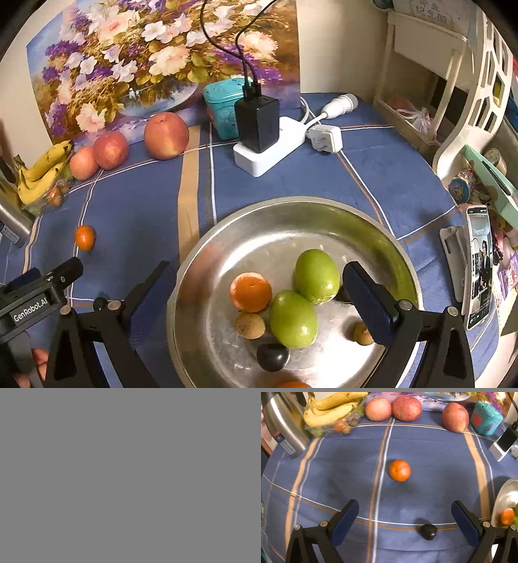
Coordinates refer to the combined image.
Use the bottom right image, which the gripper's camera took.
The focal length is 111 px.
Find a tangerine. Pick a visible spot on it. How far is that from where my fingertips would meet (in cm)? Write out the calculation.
Where the fingertips would meet: at (403, 496), depth ~ 13.1 cm
Tangerine: at (399, 470), depth ~ 17.6 cm
Forward = object depth - fingertip depth = 17.6 - 13.1 = 4.5 cm
Right of the fingertips ~ -0.6 cm
Down from the fingertips ~ -3.0 cm
Total distance = sqrt(forward**2 + right**2 + down**2) = sqrt(4.5**2 + (-0.6)**2 + (-3.0)**2) = 5.4 cm
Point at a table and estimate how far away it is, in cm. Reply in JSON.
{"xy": [438, 456], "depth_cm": 21.9}
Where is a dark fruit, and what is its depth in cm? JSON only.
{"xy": [428, 531], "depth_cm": 13.5}
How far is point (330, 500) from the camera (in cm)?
17.1
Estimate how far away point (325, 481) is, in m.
0.189
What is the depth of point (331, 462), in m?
0.212
